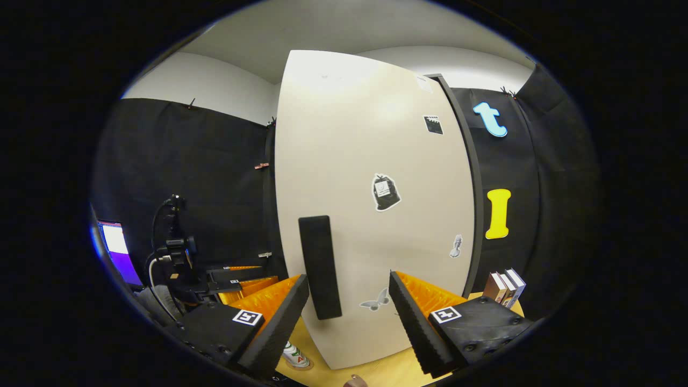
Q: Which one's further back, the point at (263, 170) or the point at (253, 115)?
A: The point at (253, 115).
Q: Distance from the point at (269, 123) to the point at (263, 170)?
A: Roughly 52.3 cm.
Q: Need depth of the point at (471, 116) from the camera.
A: Roughly 68.4 cm.
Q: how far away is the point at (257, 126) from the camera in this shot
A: Roughly 115.8 cm.
